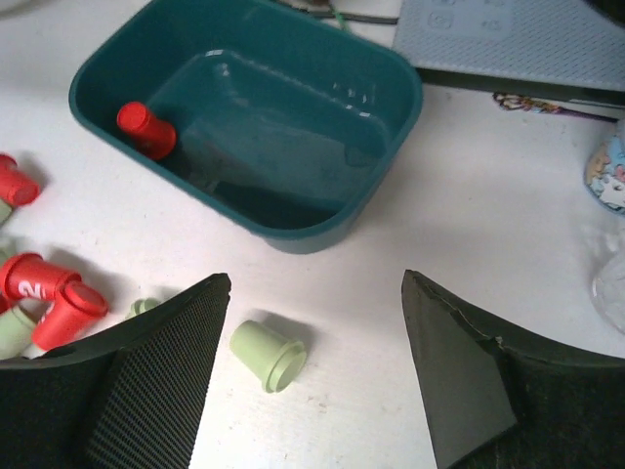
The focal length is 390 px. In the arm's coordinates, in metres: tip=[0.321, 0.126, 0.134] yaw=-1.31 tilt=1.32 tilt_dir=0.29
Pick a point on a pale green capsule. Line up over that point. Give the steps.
Pale green capsule: at (267, 355)
Spot straight below the gripper: (328, 340)
Offset right in the picture ≈ -0.034 m
Offset up in the picture ≈ -0.014 m
Picture right, in the arm's axes = (cos(yaw), sin(yaw)) = (cos(-1.31), sin(-1.31)) = (0.258, -0.966)
Picture up, in the arm's axes = (-sin(yaw), cos(yaw)) = (0.966, 0.258)
Move = offset right * picture right + offset up * picture up = -0.034 * (0.258, -0.966) + (-0.014) * (0.966, 0.258) = (-0.022, 0.029) m
Goal = tip + move = (0.321, 0.126) + (-0.022, 0.029) = (0.299, 0.155) m
Distance to move = sqrt((-0.022)^2 + 0.029^2) = 0.036 m
Lined up to begin with (within 0.02 m)? 0.036 >= 0.02, so no
